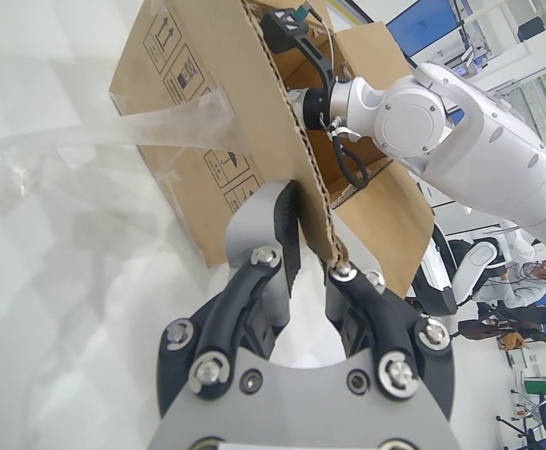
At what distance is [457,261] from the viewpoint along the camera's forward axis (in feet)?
5.989

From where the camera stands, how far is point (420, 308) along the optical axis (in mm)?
1767

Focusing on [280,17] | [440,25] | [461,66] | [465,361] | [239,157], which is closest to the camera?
[239,157]

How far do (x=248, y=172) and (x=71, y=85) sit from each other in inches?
9.18

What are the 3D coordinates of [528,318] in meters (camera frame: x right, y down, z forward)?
(2.459, 0.942, 2.135)

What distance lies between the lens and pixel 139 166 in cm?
30.6

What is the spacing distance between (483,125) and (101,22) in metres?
0.457

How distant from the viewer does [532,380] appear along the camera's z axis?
134.20 inches

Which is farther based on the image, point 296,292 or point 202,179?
point 296,292

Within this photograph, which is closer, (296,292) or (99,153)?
(99,153)

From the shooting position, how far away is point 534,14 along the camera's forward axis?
450.5cm

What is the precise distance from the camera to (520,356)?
3.721m

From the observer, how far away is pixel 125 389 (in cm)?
25.5

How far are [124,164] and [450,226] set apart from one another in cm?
315.6

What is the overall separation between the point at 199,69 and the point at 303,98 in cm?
16.6

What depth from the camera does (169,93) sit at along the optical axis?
224 mm

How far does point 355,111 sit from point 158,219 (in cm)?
26.0

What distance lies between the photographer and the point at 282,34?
0.253m

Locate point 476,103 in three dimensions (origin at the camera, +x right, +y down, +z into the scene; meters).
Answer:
(0.203, -0.121, 0.217)

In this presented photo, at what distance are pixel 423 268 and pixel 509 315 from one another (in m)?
1.403

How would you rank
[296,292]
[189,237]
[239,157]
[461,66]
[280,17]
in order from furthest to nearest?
1. [461,66]
2. [296,292]
3. [189,237]
4. [280,17]
5. [239,157]

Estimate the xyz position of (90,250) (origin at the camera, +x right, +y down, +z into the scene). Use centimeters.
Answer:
(-17.4, 2.4, 26.1)

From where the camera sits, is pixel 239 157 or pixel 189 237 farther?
pixel 189 237
